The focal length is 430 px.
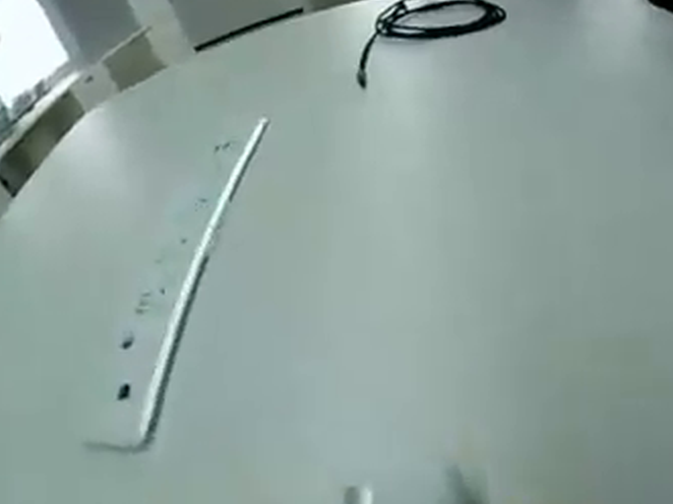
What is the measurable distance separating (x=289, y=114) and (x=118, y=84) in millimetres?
3487

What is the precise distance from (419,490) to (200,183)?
30.8 cm

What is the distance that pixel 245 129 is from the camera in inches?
15.22

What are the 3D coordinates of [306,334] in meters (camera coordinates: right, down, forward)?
(-0.015, 0.038, 0.198)

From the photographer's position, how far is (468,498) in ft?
0.408

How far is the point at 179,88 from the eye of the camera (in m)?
0.607

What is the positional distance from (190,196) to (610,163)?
0.989 feet

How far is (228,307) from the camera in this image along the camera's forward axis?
22.8 centimetres

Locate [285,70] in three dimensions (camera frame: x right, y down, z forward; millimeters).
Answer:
(-65, -217, 475)

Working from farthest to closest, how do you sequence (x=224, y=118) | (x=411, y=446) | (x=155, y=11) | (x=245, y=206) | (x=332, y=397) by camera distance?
(x=155, y=11)
(x=224, y=118)
(x=245, y=206)
(x=332, y=397)
(x=411, y=446)

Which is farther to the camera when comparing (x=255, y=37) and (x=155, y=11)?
(x=155, y=11)

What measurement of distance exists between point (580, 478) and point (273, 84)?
1.495 feet

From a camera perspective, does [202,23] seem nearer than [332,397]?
No

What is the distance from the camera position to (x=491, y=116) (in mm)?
278

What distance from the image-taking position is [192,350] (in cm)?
21.7

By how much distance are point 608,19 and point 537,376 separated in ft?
1.581

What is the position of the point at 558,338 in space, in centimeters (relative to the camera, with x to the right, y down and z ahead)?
(8.9, 3.3, 15.4)

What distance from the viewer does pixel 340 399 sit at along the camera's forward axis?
6.65 inches

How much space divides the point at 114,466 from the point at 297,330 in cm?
12.4

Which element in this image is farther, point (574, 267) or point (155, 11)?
point (155, 11)

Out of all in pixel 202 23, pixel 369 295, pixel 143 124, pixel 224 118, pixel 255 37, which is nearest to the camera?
pixel 369 295

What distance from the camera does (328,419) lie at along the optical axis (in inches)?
6.46

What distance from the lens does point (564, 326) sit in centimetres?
15.7
